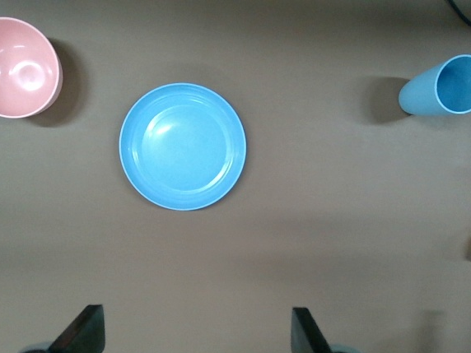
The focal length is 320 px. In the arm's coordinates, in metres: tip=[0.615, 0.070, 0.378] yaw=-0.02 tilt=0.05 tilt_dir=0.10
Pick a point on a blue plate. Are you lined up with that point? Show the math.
Blue plate: at (182, 139)
Where the gripper would land: (203, 209)
Offset right in the picture ≈ -0.032 m
Offset up in the picture ≈ 0.116 m
Picture right, in the arm's axes = (cos(yaw), sin(yaw)) = (cos(-0.02), sin(-0.02)) = (1.000, -0.020)
Picture up, in the arm's axes = (-sin(yaw), cos(yaw)) = (0.020, 1.000)
Move = offset right * picture right + offset up * picture up = -0.032 * (1.000, -0.020) + 0.116 * (0.020, 1.000) = (-0.030, 0.117) m
Goal = tip + move = (0.615, 0.070) + (-0.030, 0.117) = (0.585, 0.187) m
Length of the move = sqrt((-0.030)^2 + 0.117^2) = 0.121 m
Lined up (within 0.02 m)? 0.121 >= 0.02, so no
